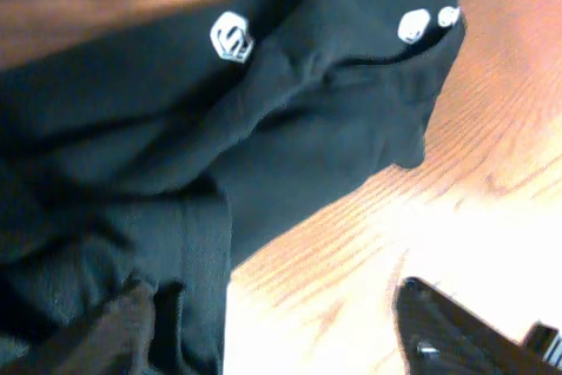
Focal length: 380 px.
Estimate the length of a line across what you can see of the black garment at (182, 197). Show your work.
Actual size ~ 14.0 cm
Edges: (136, 28), (222, 344)
Size in the image = sqrt((222 - 136)**2 + (344 - 28)**2) = 327 px
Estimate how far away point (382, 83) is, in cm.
20.2
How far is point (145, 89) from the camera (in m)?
0.166
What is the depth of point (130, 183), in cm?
14.9
